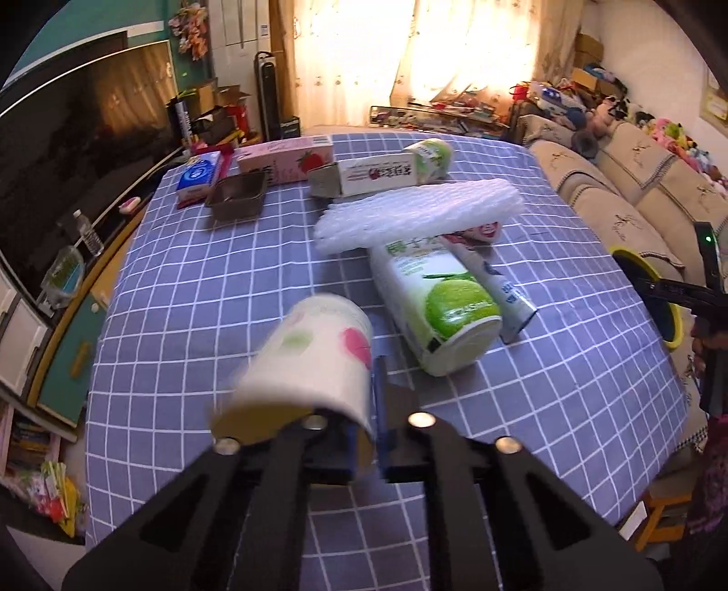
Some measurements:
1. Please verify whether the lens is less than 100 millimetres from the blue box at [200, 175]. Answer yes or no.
No.
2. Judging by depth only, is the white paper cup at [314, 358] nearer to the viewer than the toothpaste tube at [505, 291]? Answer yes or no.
Yes.
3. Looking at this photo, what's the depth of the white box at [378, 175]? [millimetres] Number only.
212
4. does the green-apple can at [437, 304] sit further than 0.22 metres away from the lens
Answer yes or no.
No.
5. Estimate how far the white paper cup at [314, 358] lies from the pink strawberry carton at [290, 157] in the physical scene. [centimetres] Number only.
28.7
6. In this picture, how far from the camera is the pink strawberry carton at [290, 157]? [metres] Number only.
0.302
